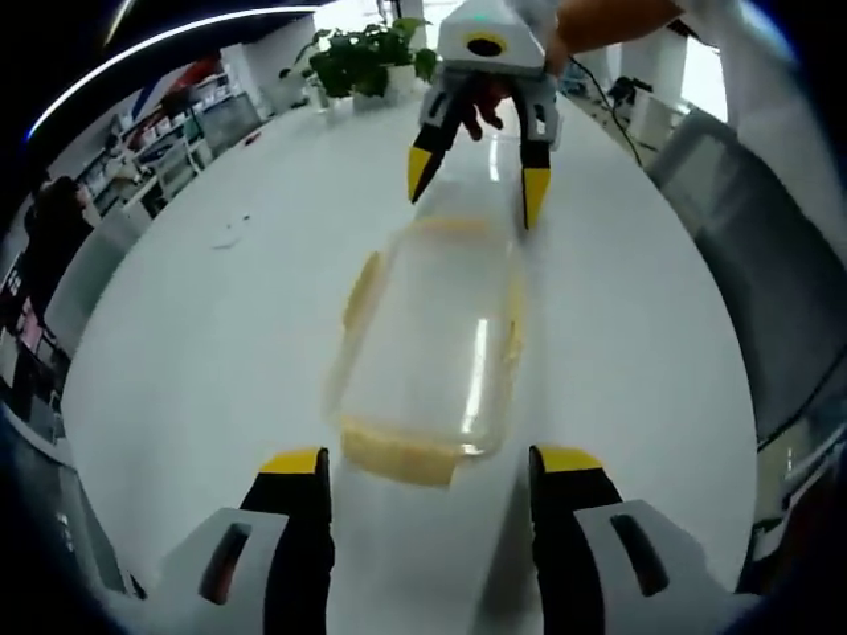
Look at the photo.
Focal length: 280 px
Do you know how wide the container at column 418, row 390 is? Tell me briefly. Roughly 11.7cm.
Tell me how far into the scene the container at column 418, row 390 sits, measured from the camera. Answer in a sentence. The depth is 16.4cm.
